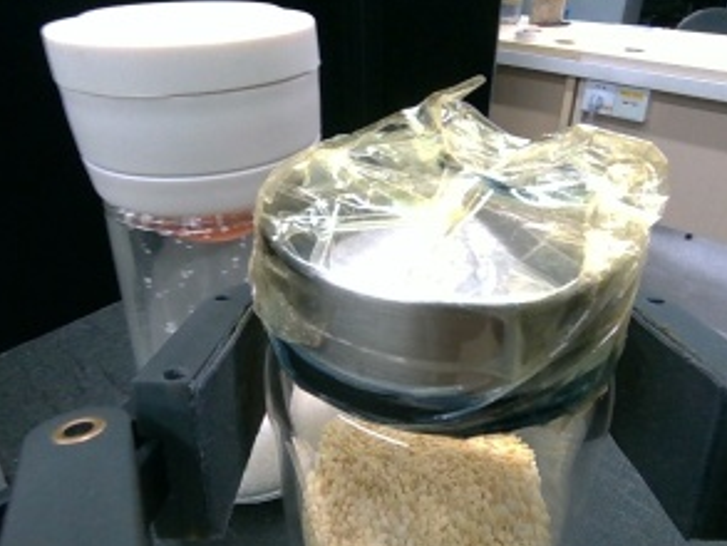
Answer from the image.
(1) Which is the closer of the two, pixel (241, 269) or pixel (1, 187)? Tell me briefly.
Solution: Pixel (241, 269), it seems.
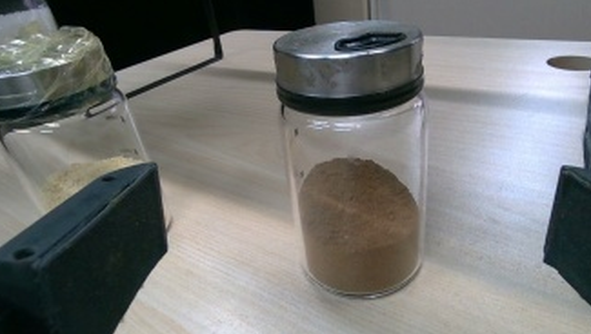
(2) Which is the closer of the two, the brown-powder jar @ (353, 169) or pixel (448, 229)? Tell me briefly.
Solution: The brown-powder jar @ (353, 169), it seems.
